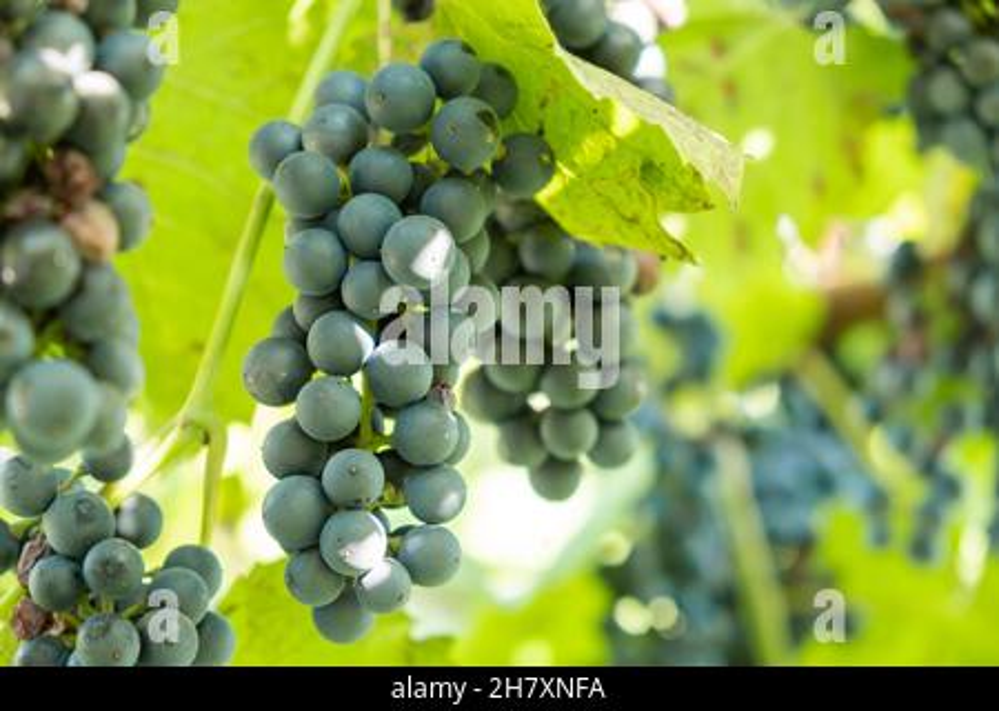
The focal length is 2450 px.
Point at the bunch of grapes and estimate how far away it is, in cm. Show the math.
Pixel: (378, 321)
Edges: (338, 641), (431, 45)
Apparent size = √((431 - 338)² + (641 - 45)²) = 603 px
Physical size ≈ 13.0 cm
Depth = focal length × physical size / apparent size = 2450 × 13.0 / 603 = 52.8 cm
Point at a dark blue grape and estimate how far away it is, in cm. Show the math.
Pixel: (400, 98)
Edges: (371, 118), (429, 78)
Apparent size = √((429 - 371)² + (118 - 78)²) = 70 px
Physical size ≈ 1.6 cm
Depth = focal length × physical size / apparent size = 2450 × 1.6 / 70 = 56.0 cm
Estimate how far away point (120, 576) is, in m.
0.512
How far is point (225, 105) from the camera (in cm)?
66.3
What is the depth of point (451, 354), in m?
0.533
